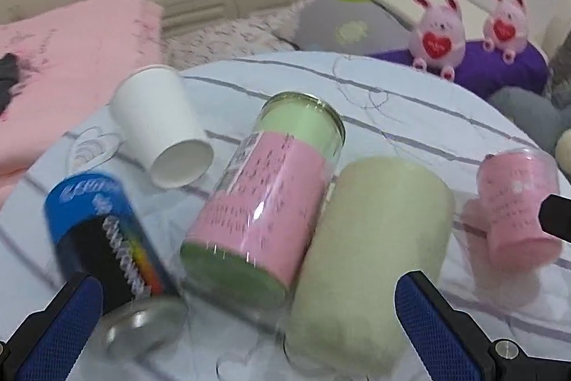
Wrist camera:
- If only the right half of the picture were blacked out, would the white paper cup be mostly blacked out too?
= no
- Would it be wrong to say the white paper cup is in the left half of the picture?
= no
